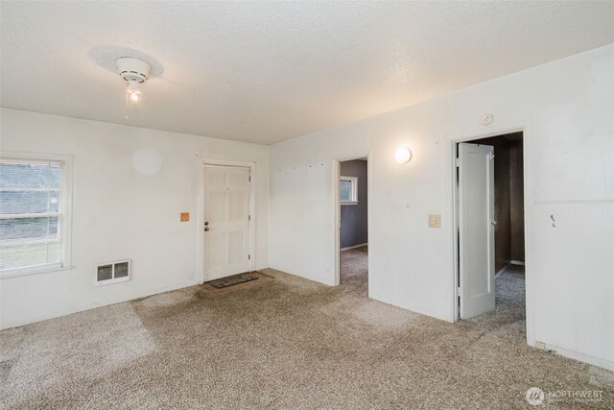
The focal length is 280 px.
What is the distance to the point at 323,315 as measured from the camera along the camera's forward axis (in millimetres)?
3170

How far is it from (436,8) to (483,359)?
2578mm

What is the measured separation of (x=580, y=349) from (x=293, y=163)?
4.04 meters

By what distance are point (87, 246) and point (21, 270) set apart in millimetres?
618

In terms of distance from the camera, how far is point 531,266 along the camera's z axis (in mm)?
2385

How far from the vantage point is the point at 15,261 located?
310cm

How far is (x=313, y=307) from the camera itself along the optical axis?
339 cm

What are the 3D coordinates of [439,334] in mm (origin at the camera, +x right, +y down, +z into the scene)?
(1286, 1254, 2674)

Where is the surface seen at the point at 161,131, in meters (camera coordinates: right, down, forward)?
(-2.14, -1.09, 4.07)

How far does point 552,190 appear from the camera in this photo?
2.28m

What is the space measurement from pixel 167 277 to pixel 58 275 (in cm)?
124

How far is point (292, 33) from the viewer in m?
1.78

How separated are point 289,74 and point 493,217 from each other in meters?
2.91

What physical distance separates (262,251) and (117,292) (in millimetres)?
2324

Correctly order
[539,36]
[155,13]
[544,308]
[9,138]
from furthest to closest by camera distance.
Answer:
[9,138]
[544,308]
[539,36]
[155,13]

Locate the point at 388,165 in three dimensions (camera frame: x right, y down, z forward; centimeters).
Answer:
(101, -49, 346)

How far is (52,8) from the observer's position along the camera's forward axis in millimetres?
1524

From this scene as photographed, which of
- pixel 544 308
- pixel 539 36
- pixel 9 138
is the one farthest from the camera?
pixel 9 138

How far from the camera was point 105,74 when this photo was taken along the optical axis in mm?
2299

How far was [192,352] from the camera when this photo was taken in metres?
2.42

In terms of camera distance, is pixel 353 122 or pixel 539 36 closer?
pixel 539 36

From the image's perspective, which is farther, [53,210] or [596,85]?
[53,210]

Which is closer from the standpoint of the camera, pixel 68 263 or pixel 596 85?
pixel 596 85
